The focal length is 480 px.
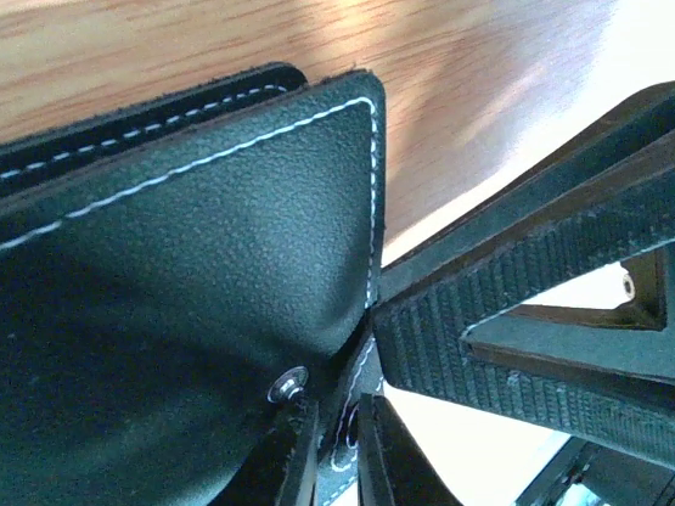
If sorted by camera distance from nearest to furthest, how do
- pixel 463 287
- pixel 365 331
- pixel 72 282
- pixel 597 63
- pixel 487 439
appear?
pixel 72 282, pixel 463 287, pixel 365 331, pixel 597 63, pixel 487 439

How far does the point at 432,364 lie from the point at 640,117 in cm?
6.5

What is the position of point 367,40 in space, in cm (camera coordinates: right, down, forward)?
(0.6, -3.9, 8.6)

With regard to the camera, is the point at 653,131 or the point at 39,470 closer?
the point at 39,470

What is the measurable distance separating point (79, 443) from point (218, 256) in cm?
3.2

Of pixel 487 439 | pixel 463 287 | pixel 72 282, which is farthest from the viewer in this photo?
pixel 487 439

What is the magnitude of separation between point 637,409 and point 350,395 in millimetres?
53

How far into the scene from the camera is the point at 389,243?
0.390ft

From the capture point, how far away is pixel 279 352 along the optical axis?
8.7 centimetres

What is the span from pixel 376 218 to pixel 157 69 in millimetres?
43

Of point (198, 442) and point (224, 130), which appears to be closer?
point (224, 130)

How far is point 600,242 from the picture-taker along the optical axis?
0.069 meters

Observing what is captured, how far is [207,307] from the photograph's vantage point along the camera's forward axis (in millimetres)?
70

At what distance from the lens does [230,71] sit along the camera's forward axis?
73mm

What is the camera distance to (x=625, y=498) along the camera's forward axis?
14.65 inches

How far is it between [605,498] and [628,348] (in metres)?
0.369

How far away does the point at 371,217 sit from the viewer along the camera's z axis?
0.283 feet

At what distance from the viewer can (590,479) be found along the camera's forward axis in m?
0.394

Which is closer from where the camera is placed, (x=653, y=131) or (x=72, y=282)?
(x=72, y=282)

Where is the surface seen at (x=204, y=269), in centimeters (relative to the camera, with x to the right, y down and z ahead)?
(-1.9, 0.2, 6.7)

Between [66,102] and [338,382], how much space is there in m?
0.072

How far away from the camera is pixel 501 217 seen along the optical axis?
0.101 meters

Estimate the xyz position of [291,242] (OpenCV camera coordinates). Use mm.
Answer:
(-7, -2, 76)
